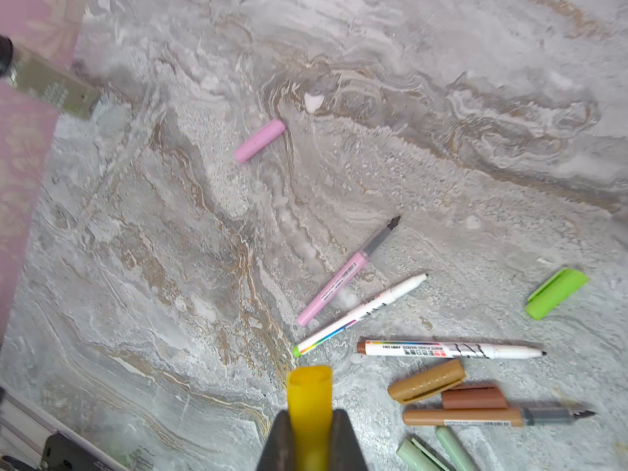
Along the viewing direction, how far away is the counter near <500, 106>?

Looks like 26.0cm.

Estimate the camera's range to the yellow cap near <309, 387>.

About 8.3cm.

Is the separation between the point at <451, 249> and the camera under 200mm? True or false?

false

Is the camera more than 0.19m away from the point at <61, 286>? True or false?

true

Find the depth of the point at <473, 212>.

The point at <473, 212> sits about 25.8cm away.

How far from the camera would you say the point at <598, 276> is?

Roughly 22.6cm.

